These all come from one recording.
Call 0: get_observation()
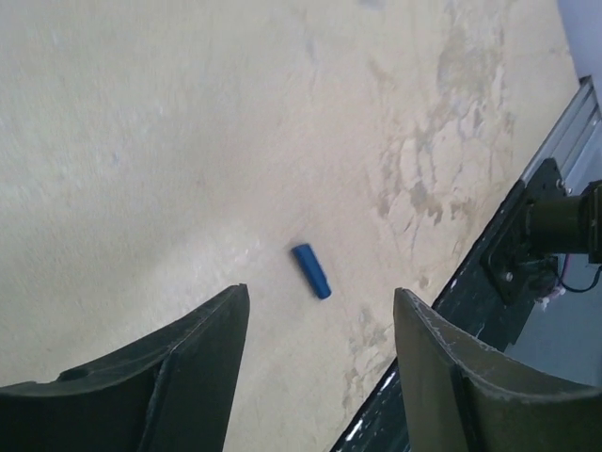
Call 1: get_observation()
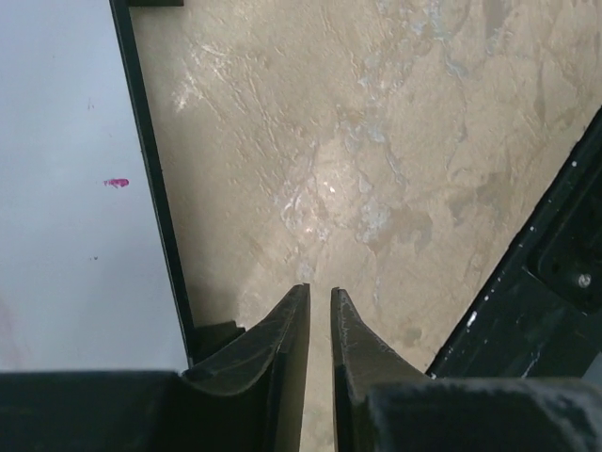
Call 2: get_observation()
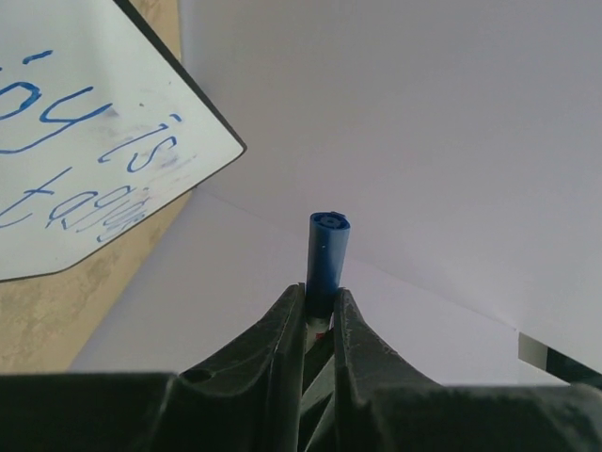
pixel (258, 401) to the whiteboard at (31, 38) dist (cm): 21
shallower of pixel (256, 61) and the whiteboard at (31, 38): whiteboard at (31, 38)
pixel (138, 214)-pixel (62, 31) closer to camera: pixel (62, 31)
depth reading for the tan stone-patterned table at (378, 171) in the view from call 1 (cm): 21
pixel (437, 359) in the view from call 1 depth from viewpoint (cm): 24
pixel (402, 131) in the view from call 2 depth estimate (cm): 65
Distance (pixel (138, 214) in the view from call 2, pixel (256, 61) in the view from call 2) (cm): 31
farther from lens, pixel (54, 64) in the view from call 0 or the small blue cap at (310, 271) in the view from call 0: small blue cap at (310, 271) in the view from call 0
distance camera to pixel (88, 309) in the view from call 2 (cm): 76
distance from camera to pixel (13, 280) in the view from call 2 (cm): 47
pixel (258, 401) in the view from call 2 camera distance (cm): 6
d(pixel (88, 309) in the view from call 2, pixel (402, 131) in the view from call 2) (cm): 63
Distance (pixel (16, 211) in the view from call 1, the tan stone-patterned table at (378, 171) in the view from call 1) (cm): 15
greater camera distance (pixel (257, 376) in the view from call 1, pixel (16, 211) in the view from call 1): pixel (16, 211) in the view from call 1
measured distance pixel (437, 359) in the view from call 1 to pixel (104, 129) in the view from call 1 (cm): 21
